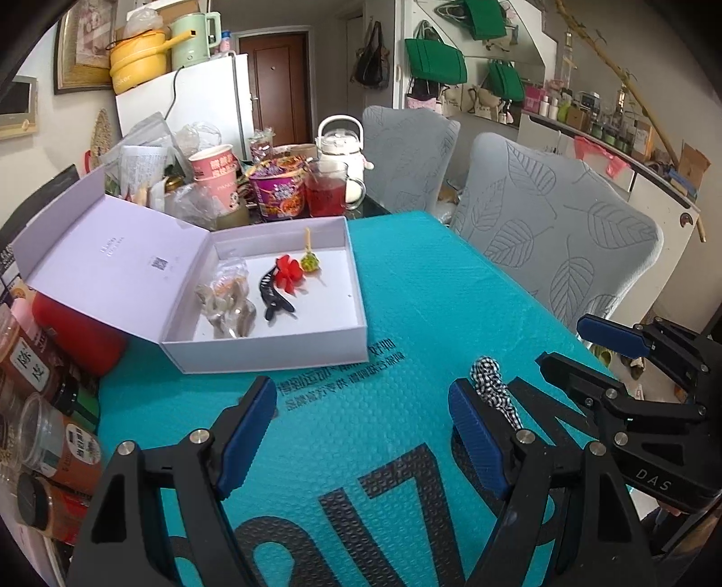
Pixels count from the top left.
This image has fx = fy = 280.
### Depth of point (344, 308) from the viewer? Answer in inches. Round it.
14 inches

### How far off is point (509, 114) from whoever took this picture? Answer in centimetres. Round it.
176 centimetres

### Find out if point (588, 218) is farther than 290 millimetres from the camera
yep

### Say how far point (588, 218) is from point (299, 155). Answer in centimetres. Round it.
77 centimetres

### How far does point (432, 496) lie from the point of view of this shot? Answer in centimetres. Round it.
19 centimetres

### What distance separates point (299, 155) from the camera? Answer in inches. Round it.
29 inches

